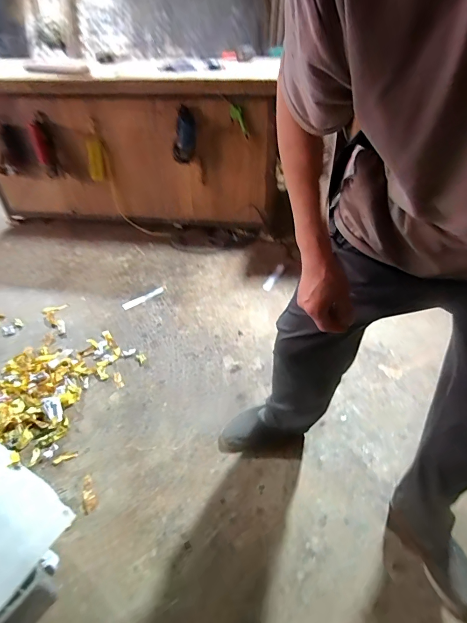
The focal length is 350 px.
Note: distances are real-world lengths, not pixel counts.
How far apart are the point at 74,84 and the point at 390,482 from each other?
220.6cm

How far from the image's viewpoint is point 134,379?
1.319 meters

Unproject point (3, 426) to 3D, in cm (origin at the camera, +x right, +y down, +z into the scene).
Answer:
(-75.5, 37.7, 114.5)

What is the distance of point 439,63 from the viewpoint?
0.203 meters

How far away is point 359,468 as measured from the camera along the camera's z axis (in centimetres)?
103.9

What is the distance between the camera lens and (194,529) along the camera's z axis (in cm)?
92.4

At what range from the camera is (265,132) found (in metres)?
1.776

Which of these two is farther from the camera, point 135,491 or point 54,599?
point 135,491

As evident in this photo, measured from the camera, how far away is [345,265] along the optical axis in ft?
1.947

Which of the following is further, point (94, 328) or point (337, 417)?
point (94, 328)

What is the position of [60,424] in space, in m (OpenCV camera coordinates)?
(-0.576, 0.378, 1.166)

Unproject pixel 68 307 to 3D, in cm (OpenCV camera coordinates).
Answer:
(-78.9, -1.7, 167.0)

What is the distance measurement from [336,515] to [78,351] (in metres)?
1.102

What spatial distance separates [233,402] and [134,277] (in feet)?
3.216

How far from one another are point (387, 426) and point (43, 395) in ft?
3.832

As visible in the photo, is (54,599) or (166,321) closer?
(54,599)

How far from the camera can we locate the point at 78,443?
113.2cm

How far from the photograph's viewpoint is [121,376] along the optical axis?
133.4 cm

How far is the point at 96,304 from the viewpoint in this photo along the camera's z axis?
5.548 ft

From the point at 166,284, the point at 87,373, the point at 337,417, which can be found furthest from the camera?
the point at 166,284

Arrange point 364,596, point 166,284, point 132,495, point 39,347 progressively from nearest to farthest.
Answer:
point 364,596 → point 132,495 → point 39,347 → point 166,284

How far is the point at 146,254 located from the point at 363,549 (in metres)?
1.687

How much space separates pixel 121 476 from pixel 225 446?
1.047 ft
